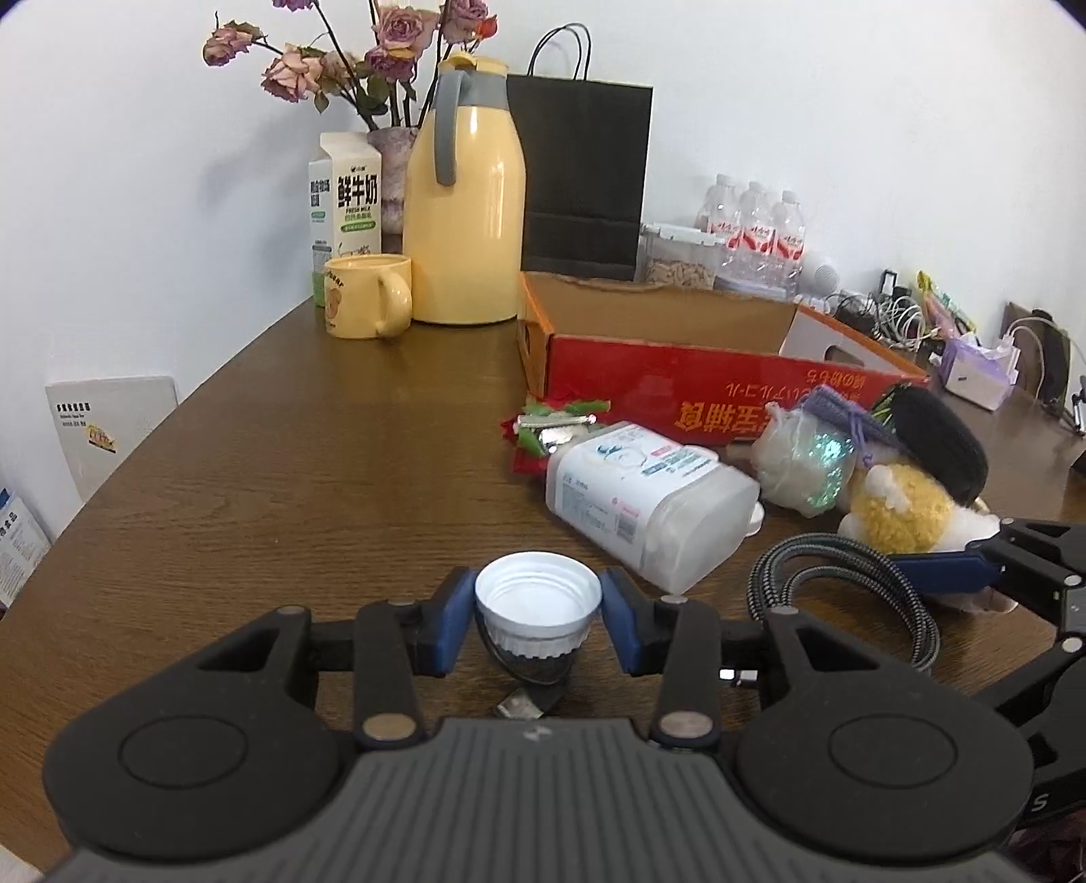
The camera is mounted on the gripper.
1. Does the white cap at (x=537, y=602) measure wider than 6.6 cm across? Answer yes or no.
No.
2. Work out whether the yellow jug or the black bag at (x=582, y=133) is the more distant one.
The black bag.
